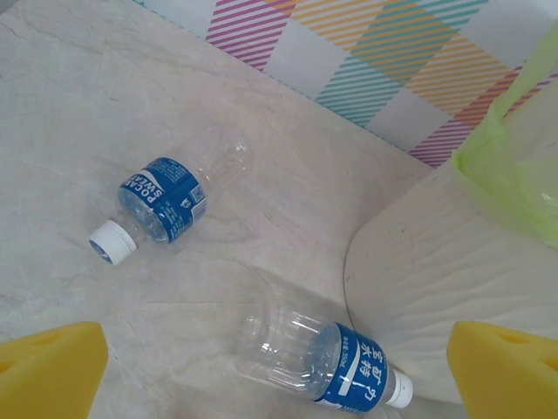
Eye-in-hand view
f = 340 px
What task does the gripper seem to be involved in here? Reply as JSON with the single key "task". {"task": "picking up litter from the floor, likely to put it in the bin"}
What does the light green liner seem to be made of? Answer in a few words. Thin plastic film
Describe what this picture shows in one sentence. Two clear bottles with blue labels and white caps lie on a pale surface beside a whitish bin with a light green liner, with yellow gripper fingers at the lower edges.
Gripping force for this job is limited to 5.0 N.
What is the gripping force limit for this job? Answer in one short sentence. The gripping force limit is 5.0 N.
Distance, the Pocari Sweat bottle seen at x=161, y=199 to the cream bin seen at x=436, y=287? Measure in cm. 22.2
